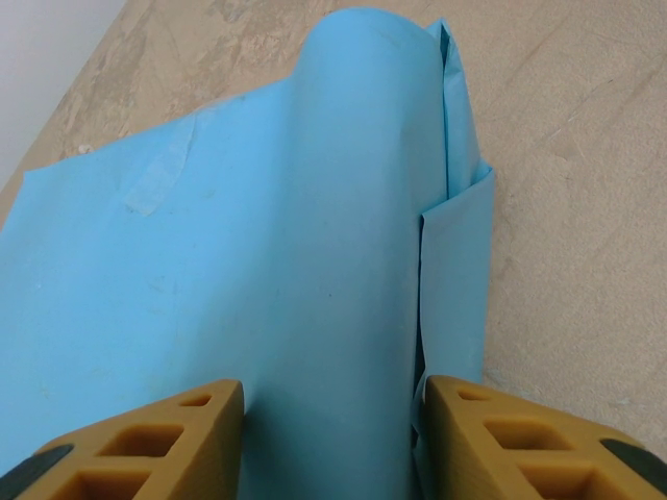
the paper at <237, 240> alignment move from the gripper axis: Left: 2.7 centimetres and up: 2.4 centimetres
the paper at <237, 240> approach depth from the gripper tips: 3.4 centimetres
